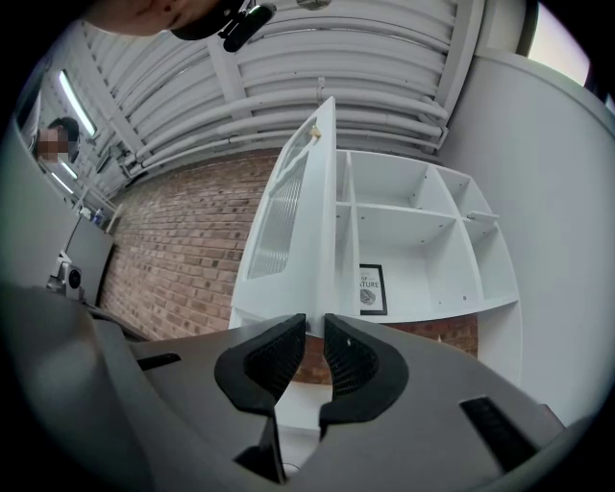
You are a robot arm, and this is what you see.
Prompt: Distance from camera: which is greater, the spot at <280, 372> or the spot at <406, 159>?
Response: The spot at <406, 159> is the farther one.

Prompt: In terms of distance from the camera, by what margin does the spot at <192, 320> exceed the spot at <351, 171>?
Response: By about 9.7 centimetres.

Prompt: Can you tell how much farther the camera is from the spot at <362, 276> than from the spot at <223, 335>?
Response: Just about 48.4 centimetres.

Prompt: How far away from the viewer does the spot at <190, 294> sit?
Response: Close to 62.9 centimetres.

Prompt: Estimate, in the real 3D scene, the distance from the spot at <362, 276> to the spot at <223, 335>.
Response: Roughly 54.6 centimetres.

